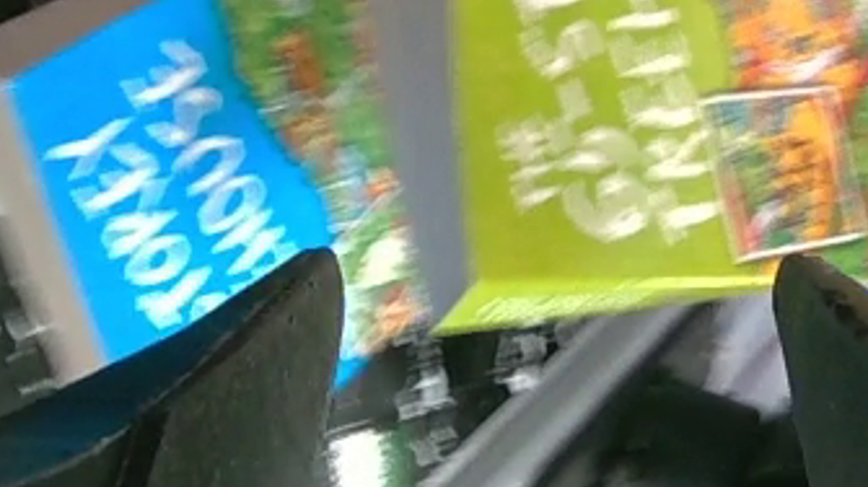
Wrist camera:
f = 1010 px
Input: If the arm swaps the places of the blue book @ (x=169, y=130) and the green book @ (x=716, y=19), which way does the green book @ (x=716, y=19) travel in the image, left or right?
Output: left
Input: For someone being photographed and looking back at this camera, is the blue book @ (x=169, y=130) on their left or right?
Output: right
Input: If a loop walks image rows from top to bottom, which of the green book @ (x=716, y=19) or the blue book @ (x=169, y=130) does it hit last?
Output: the blue book
